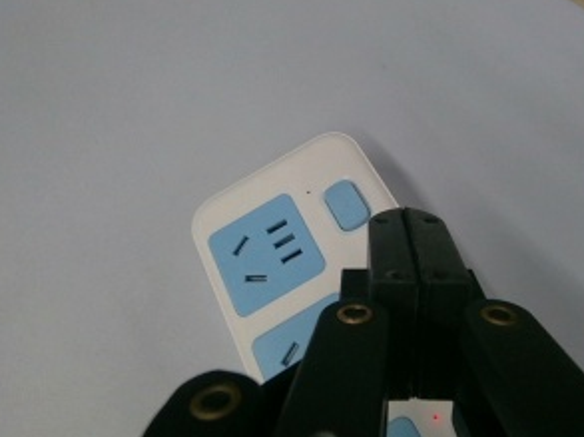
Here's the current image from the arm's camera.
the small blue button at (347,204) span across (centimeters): 1.2
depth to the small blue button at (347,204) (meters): 0.151
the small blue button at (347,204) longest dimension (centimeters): 1.8
